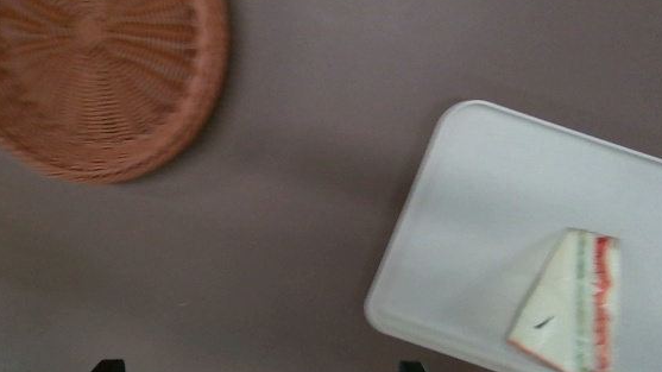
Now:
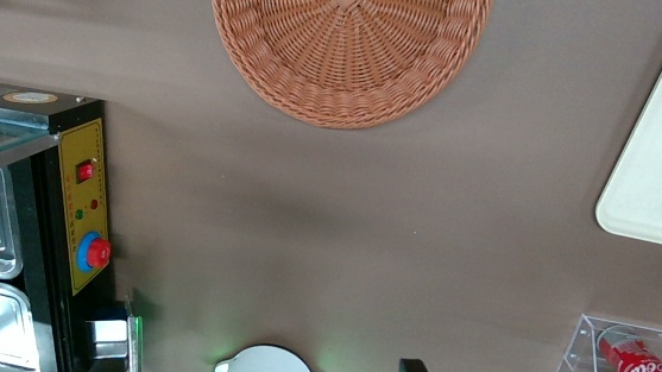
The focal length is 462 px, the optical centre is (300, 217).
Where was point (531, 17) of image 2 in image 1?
[287, 84]
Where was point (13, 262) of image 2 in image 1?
out of view
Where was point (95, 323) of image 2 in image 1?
out of view
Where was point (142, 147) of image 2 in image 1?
out of view
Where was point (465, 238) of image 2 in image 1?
[235, 318]
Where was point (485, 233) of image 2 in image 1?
[256, 315]
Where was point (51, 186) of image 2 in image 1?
out of view
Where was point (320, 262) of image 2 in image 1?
[86, 325]
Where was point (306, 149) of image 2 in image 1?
[62, 199]
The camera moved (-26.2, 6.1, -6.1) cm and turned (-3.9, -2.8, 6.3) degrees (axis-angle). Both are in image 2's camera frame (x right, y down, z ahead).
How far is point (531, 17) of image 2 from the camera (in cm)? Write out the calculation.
Same point in image 1: (287, 84)
Lens distortion: small
Without the rotation = (287, 84) rotated by (3.9, 2.8, -6.3) degrees = (293, 50)
Shift in x = 293 - 531 = -238 px
Pixels from centre = 293 - 300 = -7 px
Depth = (focal length * move right - pixels from centre * move ahead) / shift = (462 * (-26.2) - (-7) * (-6.1)) / (-238) = (-12104.4 - 42.7) / (-238) = -12147.1 / (-238) = 51.0 cm
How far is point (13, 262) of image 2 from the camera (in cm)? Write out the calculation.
Same point in image 1: out of view, so can't triangulate
Estimated depth ~ 62.4 cm
